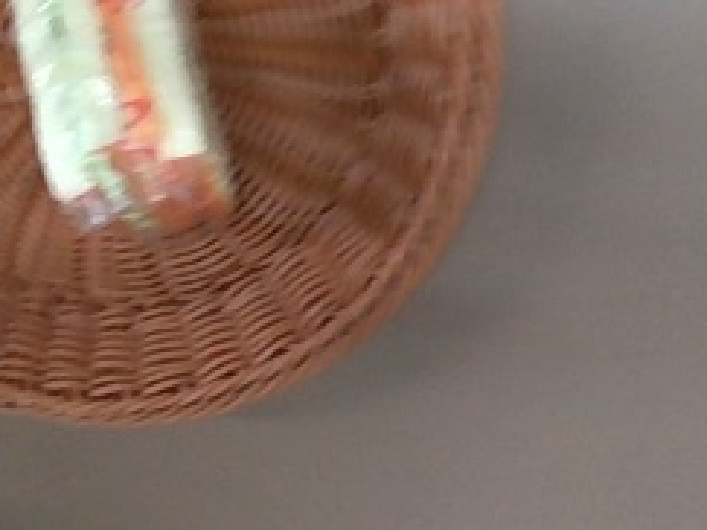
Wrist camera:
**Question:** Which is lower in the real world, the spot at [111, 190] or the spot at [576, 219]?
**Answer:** the spot at [576, 219]

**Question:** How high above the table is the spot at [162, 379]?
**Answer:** around 45mm

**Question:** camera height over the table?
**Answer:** around 459mm

